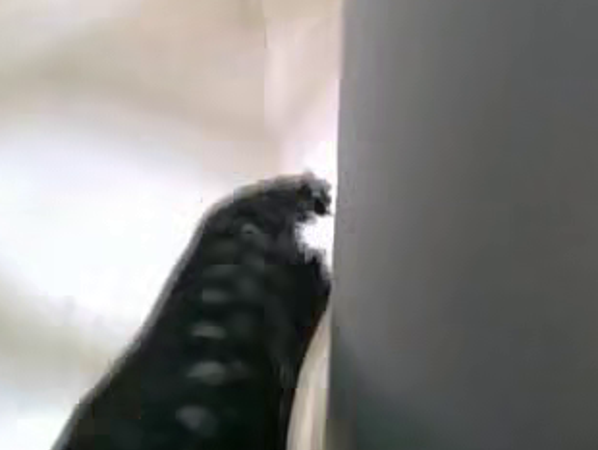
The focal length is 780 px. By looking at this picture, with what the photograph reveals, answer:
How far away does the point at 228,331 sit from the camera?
6.7 cm

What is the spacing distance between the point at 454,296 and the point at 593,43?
0.02m

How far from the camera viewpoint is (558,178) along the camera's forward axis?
50mm

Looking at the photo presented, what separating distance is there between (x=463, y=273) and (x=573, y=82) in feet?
0.05

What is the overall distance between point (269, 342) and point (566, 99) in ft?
0.11

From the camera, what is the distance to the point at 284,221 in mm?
81

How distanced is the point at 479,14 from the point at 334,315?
0.099 ft

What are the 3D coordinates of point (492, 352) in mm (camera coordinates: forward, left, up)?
(58, -14, -9)

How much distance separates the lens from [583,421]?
2.38 inches

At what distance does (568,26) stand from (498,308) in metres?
0.02

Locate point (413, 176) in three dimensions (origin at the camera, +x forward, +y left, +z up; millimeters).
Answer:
(54, -8, 3)

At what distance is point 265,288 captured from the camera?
0.237 feet

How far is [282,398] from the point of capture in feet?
0.22

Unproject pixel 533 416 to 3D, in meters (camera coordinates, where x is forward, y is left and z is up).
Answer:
(0.061, -0.018, -0.015)

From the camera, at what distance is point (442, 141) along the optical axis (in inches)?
2.04

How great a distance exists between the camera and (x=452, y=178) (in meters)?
0.05

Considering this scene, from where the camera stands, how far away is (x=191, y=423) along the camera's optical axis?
0.06 metres
